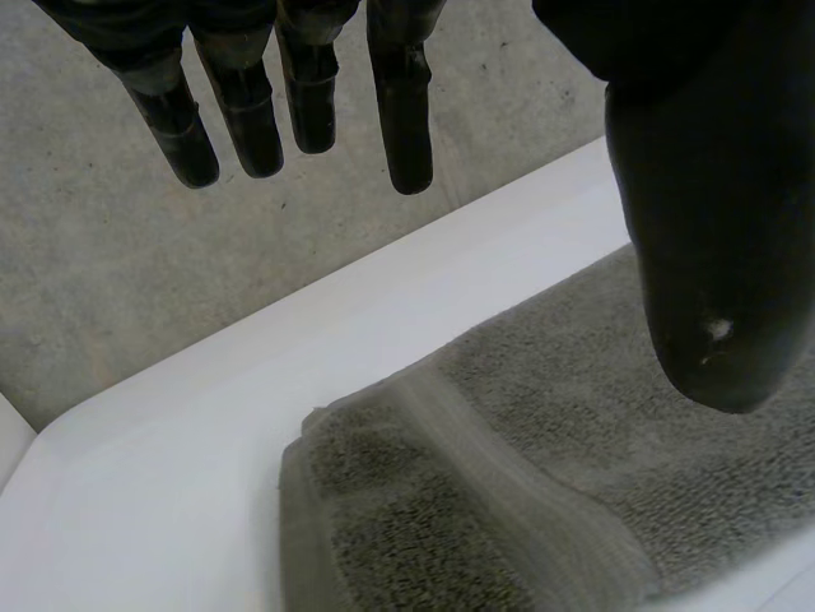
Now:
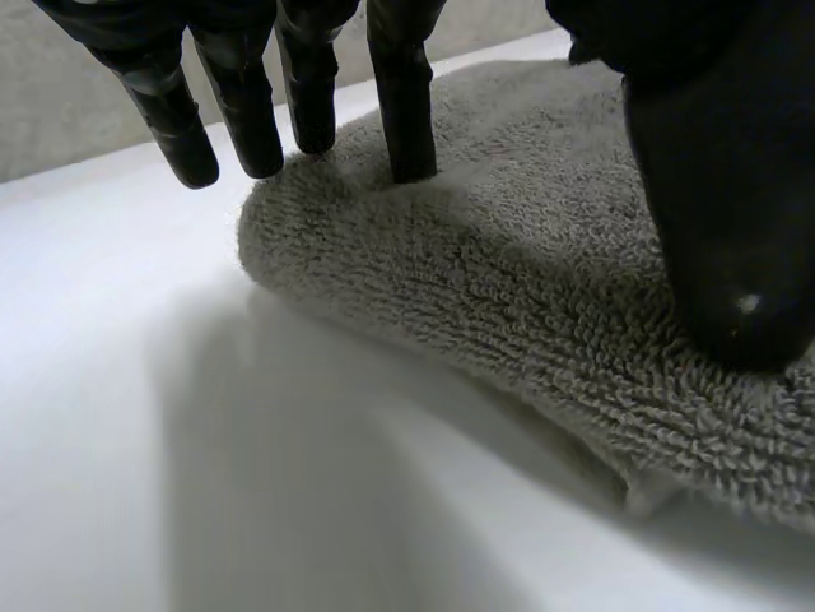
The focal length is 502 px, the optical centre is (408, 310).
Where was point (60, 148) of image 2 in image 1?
[333, 256]
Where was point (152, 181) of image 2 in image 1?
[454, 277]
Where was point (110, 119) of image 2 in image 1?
[369, 224]
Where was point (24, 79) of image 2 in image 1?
[310, 204]
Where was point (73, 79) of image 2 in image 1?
[343, 197]
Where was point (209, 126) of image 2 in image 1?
[447, 217]
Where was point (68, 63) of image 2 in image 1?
[340, 184]
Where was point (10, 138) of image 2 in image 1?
[299, 254]
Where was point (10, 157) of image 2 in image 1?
[299, 270]
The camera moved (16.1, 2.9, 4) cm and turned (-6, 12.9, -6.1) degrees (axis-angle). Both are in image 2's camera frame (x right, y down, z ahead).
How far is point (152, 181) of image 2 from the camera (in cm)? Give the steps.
In image 1: (454, 277)
Lens distortion: small
Without the rotation = (454, 277) rotated by (6, -12.9, 6.1) degrees = (347, 222)
Disparity in x = 347 − 152 = 195 px
Pixels from centre = 347 − 408 = -61 px
Depth = (focal length × move right − pixels from centre × move ahead) ÷ disparity = (502 × 16.1 − (-61) × 4) ÷ 195 = (8082.2 − (-244)) ÷ 195 = 8326.2 ÷ 195 = 42.7 cm
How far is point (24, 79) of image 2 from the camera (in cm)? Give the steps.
In image 1: (310, 204)
Lens distortion: small
Without the rotation = (310, 204) rotated by (6, -12.9, 6.1) degrees = (197, 120)
Disparity in x = 197 − 24 = 173 px
Pixels from centre = 197 − 408 = -211 px
Depth = (focal length × move right − pixels from centre × move ahead) ÷ disparity = (502 × 16.1 − (-211) × 4) ÷ 173 = (8082.2 − (-844)) ÷ 173 = 8926.2 ÷ 173 = 51.6 cm
